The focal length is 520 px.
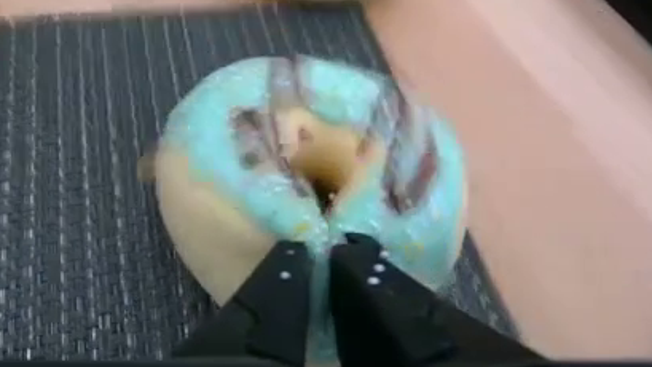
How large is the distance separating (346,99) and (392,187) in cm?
2.6

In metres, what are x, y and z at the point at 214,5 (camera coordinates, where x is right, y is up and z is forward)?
(-0.040, 0.064, 0.180)

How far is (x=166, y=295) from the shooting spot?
0.12 meters

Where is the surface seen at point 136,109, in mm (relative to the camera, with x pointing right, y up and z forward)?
(-57, 22, 149)

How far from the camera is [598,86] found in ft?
0.64

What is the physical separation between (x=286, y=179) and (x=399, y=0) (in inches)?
4.65

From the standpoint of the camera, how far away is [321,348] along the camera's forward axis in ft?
0.33

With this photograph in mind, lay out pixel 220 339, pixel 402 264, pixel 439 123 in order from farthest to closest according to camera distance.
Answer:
pixel 439 123
pixel 402 264
pixel 220 339

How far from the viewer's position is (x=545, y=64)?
0.646ft

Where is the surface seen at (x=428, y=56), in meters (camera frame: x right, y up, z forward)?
(0.035, 0.045, 0.187)

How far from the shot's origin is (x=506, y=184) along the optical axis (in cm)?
16.2

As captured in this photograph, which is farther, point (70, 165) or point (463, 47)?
point (463, 47)

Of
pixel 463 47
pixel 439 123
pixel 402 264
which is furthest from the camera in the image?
pixel 463 47

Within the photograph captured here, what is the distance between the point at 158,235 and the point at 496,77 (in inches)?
5.04

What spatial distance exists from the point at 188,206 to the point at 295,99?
37 millimetres

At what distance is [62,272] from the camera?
119 millimetres

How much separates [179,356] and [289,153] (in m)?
0.07

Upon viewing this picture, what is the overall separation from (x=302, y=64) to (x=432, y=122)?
0.04 metres

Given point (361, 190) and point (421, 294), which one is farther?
point (361, 190)

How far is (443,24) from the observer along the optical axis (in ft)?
0.65

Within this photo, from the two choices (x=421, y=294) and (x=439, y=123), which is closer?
(x=421, y=294)

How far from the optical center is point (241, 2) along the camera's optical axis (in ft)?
0.60

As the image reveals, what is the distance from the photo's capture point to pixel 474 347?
64 mm
